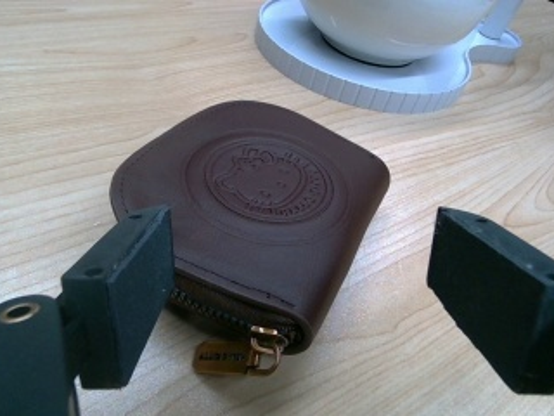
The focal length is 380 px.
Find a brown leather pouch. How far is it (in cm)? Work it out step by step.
Position in the image: (270, 188)
Opposite edges: (128, 157), (350, 263)
Apparent span = sqrt((350 - 128)**2 + (263 - 157)**2) = 246 px
Actual span ~ 8.7 cm
Depth = focal length * actual span / apparent span = 380 * 8.7 / 246 = 13.4 cm
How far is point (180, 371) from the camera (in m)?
0.119
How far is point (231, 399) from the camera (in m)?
0.116
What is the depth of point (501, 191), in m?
0.212
